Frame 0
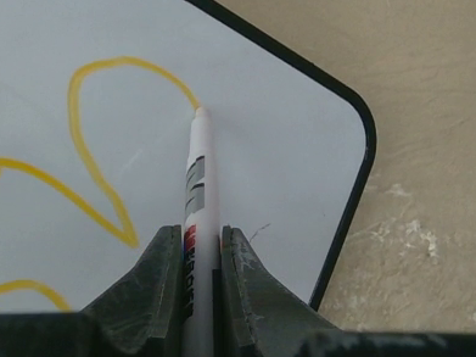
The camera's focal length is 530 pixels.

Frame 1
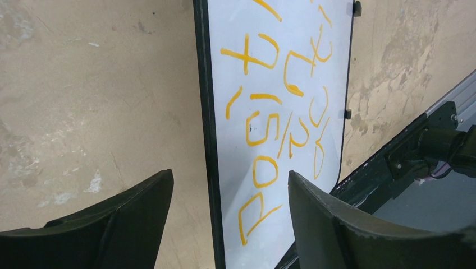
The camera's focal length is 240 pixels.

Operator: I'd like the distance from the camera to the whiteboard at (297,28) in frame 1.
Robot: 19.7 cm
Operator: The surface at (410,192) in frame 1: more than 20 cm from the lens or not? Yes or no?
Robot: yes
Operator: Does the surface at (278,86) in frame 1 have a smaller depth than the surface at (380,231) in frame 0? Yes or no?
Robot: yes
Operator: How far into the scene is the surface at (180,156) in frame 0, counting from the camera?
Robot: 16.9 cm
